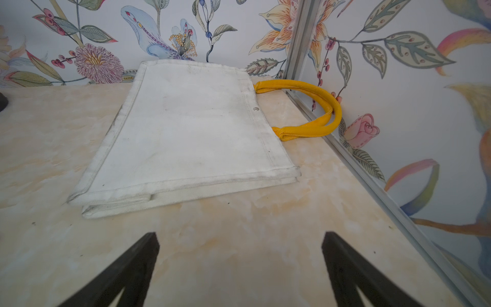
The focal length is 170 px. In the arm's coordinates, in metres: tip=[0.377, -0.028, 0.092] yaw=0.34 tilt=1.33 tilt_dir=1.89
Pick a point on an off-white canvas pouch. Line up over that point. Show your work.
Off-white canvas pouch: at (186, 127)
Where the gripper would land: (235, 286)
Offset right in the image ≈ -0.084 m
Offset up in the image ≈ 0.188 m
Image right, in the arm's axes = (cos(yaw), sin(yaw)) = (cos(0.34), sin(0.34)) = (0.943, 0.333)
Image up, in the arm's axes = (-sin(yaw), cos(yaw)) = (-0.333, 0.943)
Move = offset right × image right + offset up × image up = -0.084 × (0.943, 0.333) + 0.188 × (-0.333, 0.943) = (-0.142, 0.149) m
Target = tip + move = (0.377, -0.028) + (-0.142, 0.149) = (0.235, 0.121) m
Length of the move = √((-0.142)² + 0.149²) = 0.206 m
Lined up before the move (within 0.02 m)? 0.206 ≥ 0.02, so no
